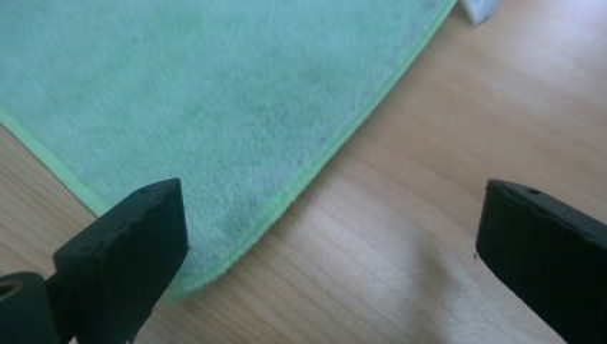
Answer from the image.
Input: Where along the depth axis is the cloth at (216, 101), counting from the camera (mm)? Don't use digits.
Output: one hundred forty-eight millimetres
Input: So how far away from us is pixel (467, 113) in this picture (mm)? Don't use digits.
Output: one hundred forty-two millimetres
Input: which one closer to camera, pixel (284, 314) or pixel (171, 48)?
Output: pixel (284, 314)
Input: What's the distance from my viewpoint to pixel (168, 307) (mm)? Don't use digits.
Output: one hundred ten millimetres
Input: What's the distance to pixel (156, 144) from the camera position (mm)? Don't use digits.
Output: one hundred thirty-nine millimetres
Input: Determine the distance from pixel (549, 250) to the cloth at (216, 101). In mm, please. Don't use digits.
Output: one hundred thirty-four millimetres
